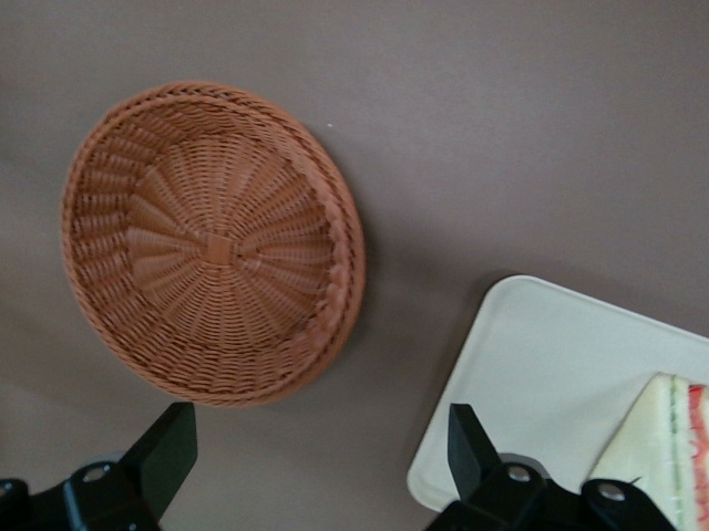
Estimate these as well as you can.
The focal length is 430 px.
Compute the depth of the surface at <591, 273> in camera coordinates.
37.6 cm

Which is closer to where the photo was taken from, the surface at <198, 70> or the surface at <357, 507>?
the surface at <198, 70>

What's farther from the viewpoint: the surface at <315, 149> or the surface at <295, 104>?
the surface at <295, 104>

